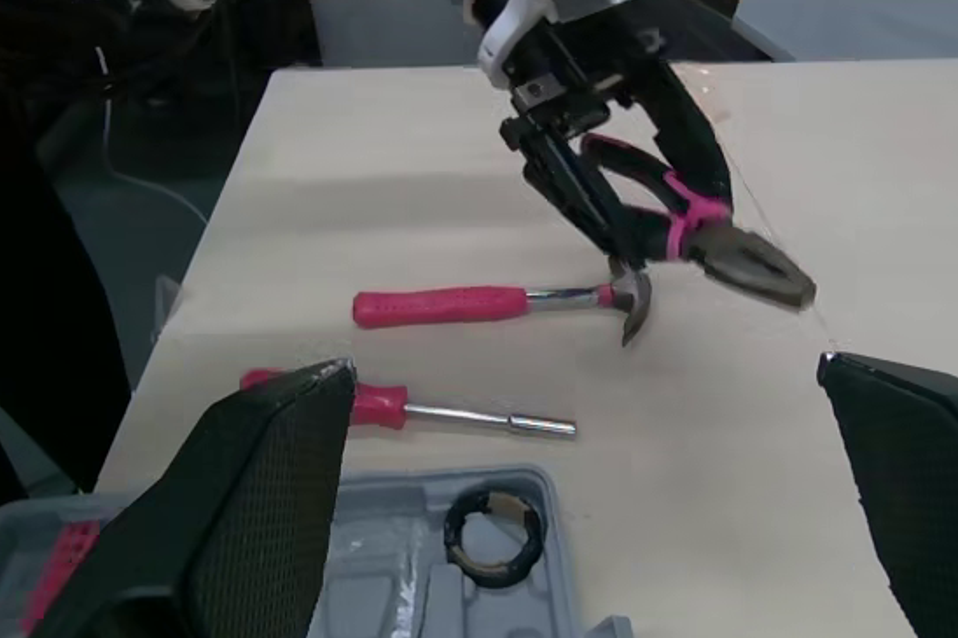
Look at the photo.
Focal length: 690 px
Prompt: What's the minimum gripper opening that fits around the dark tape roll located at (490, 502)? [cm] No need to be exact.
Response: about 4 cm

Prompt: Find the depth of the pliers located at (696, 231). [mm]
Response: about 267 mm

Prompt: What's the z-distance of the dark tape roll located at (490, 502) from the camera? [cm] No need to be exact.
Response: about 31 cm

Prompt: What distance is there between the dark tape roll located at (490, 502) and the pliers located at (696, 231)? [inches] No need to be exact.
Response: about 6 in

